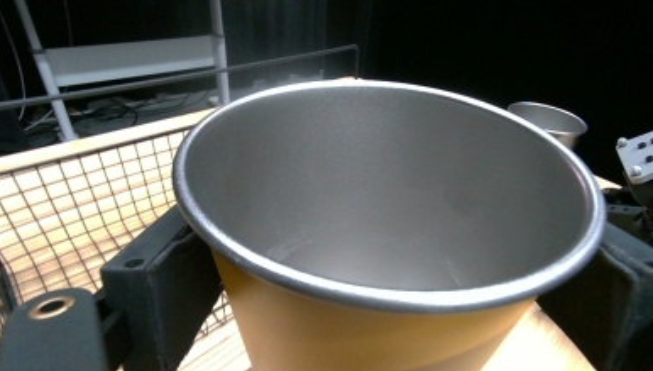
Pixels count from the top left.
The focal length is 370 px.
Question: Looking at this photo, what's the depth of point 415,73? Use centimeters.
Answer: Approx. 140.3 cm

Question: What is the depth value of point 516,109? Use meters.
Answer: Approx. 0.400 m

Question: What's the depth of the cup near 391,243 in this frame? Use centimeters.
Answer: Approx. 13.1 cm

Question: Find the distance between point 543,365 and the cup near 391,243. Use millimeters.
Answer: Approx. 192 mm

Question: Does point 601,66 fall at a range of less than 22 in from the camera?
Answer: No

